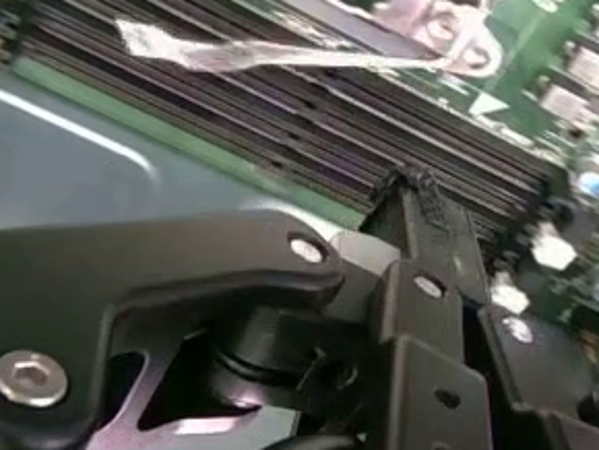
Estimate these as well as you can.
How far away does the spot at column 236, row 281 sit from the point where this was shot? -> around 104 mm
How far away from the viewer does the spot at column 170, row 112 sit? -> around 218 mm
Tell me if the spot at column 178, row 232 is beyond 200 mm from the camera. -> no
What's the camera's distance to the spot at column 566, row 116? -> around 196 mm
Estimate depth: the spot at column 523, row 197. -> around 214 mm
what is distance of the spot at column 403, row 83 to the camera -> around 204 mm
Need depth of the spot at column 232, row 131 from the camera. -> around 219 mm
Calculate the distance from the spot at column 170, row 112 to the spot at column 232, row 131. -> around 17 mm
